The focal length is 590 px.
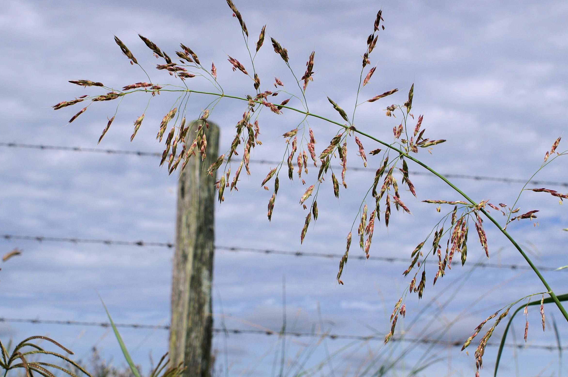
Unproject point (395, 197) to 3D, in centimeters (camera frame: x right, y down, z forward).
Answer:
(24, 2, 126)

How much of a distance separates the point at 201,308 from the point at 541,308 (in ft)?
8.37

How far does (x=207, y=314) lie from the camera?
349 centimetres

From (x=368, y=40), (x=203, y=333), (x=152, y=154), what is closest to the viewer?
(x=368, y=40)

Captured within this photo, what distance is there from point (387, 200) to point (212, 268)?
247cm

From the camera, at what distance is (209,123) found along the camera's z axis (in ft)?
12.6

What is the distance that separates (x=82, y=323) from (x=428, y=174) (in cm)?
270

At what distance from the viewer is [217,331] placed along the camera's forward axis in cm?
354

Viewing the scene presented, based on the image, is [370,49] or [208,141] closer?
[370,49]

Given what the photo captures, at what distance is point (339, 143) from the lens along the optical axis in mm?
1254

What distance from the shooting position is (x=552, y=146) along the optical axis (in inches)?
49.3

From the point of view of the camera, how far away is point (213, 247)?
3.63 m

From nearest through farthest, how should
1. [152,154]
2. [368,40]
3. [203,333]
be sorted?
[368,40], [203,333], [152,154]

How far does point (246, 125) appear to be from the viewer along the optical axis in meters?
1.28

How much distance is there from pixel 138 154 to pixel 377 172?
3356 millimetres

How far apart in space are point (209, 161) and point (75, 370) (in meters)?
2.31

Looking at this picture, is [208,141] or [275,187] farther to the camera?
[208,141]

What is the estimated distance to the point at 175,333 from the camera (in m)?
3.47

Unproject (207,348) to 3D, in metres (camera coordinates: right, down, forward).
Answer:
(-0.45, 0.93, 3.49)

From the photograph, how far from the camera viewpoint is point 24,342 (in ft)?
3.53

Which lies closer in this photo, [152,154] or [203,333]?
[203,333]

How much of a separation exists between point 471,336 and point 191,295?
246 centimetres

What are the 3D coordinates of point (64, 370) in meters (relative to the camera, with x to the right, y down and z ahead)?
(-0.35, 0.29, 0.95)
